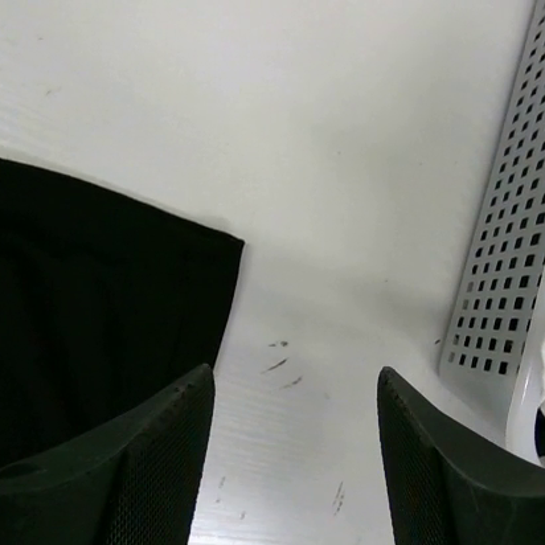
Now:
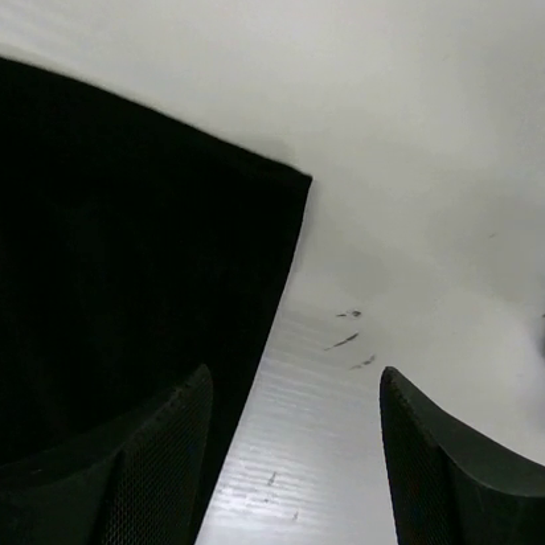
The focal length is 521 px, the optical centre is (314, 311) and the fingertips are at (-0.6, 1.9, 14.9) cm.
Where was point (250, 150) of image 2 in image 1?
[196, 222]
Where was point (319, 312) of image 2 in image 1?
[254, 343]
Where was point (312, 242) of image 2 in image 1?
[246, 290]
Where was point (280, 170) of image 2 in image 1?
[220, 236]
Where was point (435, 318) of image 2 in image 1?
[348, 345]
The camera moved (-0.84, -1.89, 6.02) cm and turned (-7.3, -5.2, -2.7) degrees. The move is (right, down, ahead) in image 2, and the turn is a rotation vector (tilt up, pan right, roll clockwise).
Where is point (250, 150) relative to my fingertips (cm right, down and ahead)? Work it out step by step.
Match in image 1: (196, 222)
Lens distortion: small
Without the rotation = (196, 222) rotated by (7.3, 5.2, 2.7) degrees = (248, 149)
Shift in x = 248 − 250 = -2 px, too small to triangulate
Depth by eye ≈ 18.7 cm
Right of the camera = (x − centre x) × depth ÷ focal length = (250 − 314) × 18.7 ÷ 521 = -2.3 cm
Down from the camera = (y − centre y) × depth ÷ focal length = (150 − 311) × 18.7 ÷ 521 = -5.8 cm
Offset = (right, down, depth) − fingertips = (-2.3, -5.8, 18.7) − (-0.6, 1.9, 14.9) = (-1.7, -7.7, 3.8) cm
Between the fingers? no
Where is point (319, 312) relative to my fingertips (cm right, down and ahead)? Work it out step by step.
Match in image 1: (254, 343)
Lens distortion: small
Without the rotation = (254, 343) rotated by (7.3, 5.2, 2.7) degrees = (302, 275)
Shift in y = 275 − 312 = -37 px
Pixels from centre = 275 − 311 = -36 px
Depth = (focal length × move down − pixels from centre × move ahead) ÷ shift = (521 × (-1.89) − (-36) × 6.02) ÷ (-37) = (-984.69 − (-216.72)) ÷ (-37) = -767.97 ÷ (-37) = 20.8 cm
Right of the camera = (x − centre x) × depth ÷ focal length = (319 − 314) × 20.8 ÷ 521 = 0.2 cm
Down from the camera = (y − centre y) × depth ÷ focal length = (312 − 311) × 20.8 ÷ 521 = 0.0 cm
Offset = (right, down, depth) − fingertips = (0.2, 0.0, 20.8) − (-0.6, 1.9, 14.9) = (0.8, -1.9, 5.9) cm
Between the fingers? no
